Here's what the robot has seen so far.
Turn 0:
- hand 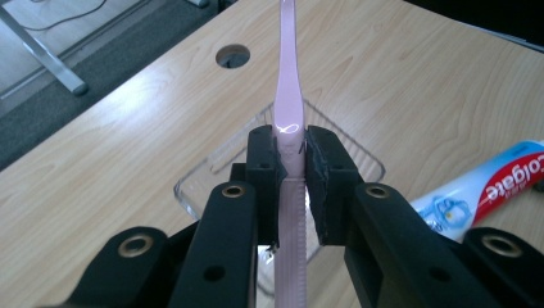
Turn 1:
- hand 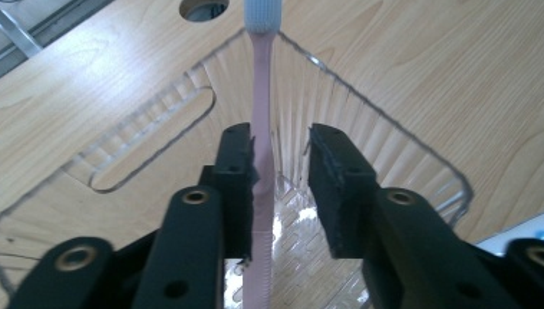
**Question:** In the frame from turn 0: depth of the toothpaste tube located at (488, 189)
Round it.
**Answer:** 25 cm

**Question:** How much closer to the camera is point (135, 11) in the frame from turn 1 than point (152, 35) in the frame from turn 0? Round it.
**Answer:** 104 cm

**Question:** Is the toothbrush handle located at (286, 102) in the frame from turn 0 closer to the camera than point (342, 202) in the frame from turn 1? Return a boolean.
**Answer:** False

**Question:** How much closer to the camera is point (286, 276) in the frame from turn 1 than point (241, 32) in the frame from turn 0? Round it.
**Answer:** 23 cm

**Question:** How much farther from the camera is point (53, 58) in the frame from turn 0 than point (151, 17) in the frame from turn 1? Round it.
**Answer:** 97 cm

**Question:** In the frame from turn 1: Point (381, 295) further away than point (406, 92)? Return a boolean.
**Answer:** False

